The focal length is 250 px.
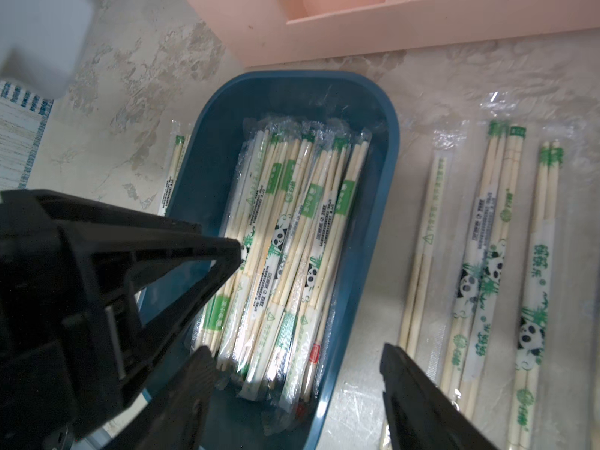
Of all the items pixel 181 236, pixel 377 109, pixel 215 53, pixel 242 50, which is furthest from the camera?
pixel 215 53

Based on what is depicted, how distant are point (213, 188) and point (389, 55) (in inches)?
7.58

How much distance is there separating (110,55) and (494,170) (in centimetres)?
57.7

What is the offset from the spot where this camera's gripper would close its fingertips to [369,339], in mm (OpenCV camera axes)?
(52, 30, 96)

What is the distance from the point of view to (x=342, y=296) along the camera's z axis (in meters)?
0.197

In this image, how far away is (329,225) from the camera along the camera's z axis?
207 mm

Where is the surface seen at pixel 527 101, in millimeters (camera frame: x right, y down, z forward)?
(159, -80, 177)

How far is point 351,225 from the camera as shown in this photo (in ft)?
0.668

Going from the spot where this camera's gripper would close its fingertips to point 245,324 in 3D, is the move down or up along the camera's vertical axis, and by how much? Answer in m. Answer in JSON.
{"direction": "down", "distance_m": 0.030}

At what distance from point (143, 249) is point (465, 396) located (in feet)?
0.653

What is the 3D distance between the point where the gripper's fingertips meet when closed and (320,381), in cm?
11.7

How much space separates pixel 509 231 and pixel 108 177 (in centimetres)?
47.1

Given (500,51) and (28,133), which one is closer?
(500,51)

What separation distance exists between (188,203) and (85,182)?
30.2 cm

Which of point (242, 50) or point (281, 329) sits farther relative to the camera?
point (242, 50)

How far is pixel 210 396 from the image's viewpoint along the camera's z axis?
94 mm

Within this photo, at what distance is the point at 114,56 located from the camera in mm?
425

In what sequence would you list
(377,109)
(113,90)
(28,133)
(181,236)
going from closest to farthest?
1. (181,236)
2. (377,109)
3. (113,90)
4. (28,133)

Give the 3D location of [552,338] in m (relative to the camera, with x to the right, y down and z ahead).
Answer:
(0.150, 0.063, 0.152)

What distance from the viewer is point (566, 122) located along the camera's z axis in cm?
16.7

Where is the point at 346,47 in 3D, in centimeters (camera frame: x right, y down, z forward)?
(4.2, -14.7, 22.5)

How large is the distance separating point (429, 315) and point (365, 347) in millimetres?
51

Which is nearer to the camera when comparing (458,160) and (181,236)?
(181,236)

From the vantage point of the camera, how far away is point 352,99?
0.176 meters

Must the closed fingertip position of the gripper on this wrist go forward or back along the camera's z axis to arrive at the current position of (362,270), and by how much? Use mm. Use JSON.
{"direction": "forward", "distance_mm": 43}

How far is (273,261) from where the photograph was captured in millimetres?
218

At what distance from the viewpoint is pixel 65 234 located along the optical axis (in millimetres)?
71
